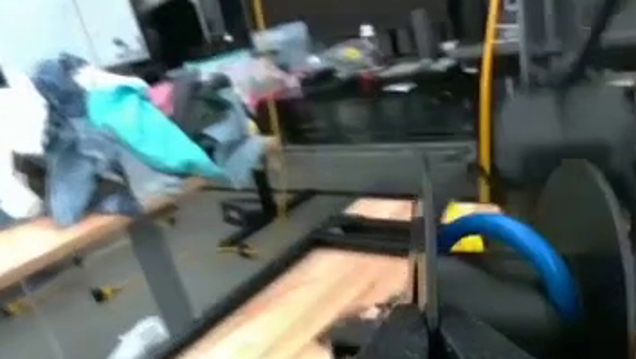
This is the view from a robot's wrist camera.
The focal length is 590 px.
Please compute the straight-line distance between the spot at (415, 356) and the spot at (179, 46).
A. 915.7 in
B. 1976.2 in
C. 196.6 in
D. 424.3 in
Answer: C
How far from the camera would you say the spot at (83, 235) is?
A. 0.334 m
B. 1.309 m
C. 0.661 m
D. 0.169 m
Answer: B
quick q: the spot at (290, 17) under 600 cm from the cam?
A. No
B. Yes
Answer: B
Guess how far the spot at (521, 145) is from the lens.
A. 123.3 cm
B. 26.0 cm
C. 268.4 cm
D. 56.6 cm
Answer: B
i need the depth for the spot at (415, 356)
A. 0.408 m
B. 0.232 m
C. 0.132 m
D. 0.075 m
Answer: D
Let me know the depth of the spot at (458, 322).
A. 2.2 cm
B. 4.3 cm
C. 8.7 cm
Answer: C
